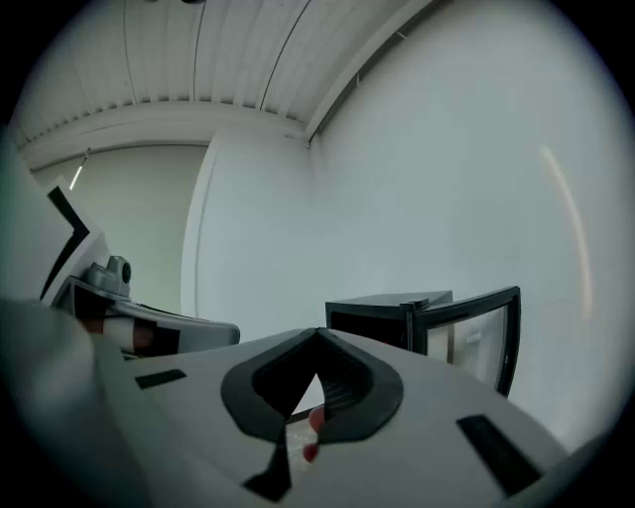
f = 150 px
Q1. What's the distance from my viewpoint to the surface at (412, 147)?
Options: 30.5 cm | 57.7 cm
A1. 57.7 cm

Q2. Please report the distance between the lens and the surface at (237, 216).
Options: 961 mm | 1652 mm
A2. 961 mm

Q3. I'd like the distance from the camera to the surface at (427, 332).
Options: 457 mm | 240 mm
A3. 240 mm

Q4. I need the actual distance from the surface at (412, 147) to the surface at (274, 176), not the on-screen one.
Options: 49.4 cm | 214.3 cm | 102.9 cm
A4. 102.9 cm

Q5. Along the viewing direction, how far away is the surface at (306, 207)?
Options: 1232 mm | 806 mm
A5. 1232 mm

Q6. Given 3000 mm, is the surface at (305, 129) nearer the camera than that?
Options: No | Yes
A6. Yes

